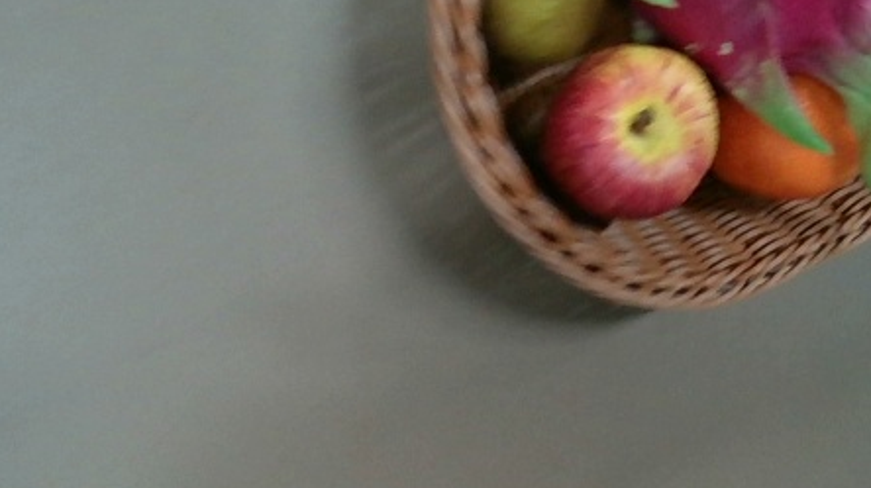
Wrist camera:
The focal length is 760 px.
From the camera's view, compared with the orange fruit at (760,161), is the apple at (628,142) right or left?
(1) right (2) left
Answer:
2
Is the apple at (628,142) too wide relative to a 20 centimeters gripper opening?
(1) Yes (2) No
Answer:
2
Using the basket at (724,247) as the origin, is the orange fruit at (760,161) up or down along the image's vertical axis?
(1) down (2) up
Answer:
2
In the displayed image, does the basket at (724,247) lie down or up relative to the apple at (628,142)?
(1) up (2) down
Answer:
2
